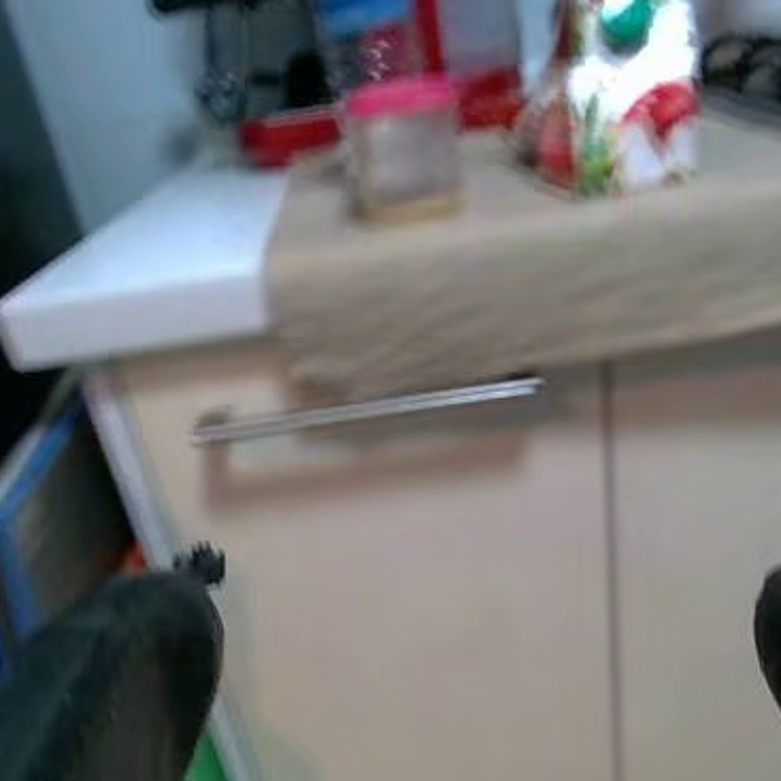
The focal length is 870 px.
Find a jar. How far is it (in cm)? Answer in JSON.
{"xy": [405, 152], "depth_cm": 46.8}
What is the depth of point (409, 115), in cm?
45.7
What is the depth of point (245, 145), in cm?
78.2
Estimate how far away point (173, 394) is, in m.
0.504
